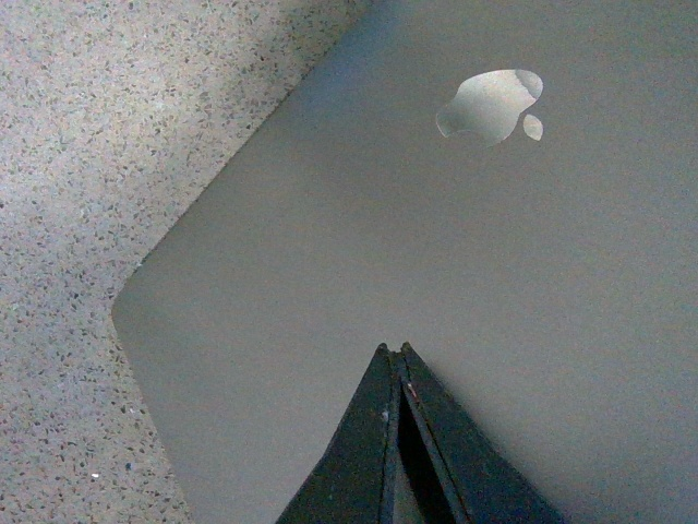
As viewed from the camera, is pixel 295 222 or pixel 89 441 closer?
pixel 295 222

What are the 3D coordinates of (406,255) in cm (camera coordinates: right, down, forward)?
(1.4, -0.3, 10.9)

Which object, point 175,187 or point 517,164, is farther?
point 175,187

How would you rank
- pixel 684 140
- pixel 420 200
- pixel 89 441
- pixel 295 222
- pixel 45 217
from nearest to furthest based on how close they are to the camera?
pixel 684 140
pixel 420 200
pixel 295 222
pixel 89 441
pixel 45 217

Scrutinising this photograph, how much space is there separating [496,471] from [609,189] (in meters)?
0.062

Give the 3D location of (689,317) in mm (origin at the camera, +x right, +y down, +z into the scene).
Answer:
(62, 9, 79)

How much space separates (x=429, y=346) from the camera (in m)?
0.100

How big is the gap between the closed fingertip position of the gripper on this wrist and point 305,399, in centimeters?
2.5

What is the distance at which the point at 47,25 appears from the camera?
23.6cm

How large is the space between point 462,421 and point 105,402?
179 millimetres

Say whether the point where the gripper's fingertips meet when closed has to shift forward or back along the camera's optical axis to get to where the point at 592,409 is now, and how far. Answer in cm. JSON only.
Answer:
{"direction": "back", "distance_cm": 2.0}

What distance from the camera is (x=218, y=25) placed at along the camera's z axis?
22.3 centimetres

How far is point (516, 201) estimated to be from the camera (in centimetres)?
9.9

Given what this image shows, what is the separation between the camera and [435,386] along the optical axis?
0.265 feet

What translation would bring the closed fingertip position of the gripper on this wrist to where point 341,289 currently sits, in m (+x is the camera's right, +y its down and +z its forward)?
(-0.011, -0.016, 0.014)

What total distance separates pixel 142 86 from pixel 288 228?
0.489 feet

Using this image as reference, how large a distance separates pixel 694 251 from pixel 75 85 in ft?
0.892

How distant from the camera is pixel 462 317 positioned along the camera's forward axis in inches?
3.87

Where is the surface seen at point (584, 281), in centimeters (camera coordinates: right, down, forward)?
(4.8, 0.3, 8.8)

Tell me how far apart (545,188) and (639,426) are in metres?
0.051

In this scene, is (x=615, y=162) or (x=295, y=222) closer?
(x=615, y=162)

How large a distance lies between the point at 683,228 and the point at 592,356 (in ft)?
0.098

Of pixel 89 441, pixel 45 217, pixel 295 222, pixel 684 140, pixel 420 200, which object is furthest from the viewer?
pixel 45 217

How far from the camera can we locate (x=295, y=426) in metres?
0.110

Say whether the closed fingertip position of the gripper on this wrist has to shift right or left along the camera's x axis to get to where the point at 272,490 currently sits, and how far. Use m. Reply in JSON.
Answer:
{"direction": "left", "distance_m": 0.028}

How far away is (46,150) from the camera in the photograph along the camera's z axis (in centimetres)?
22.3

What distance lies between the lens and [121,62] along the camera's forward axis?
0.744 feet
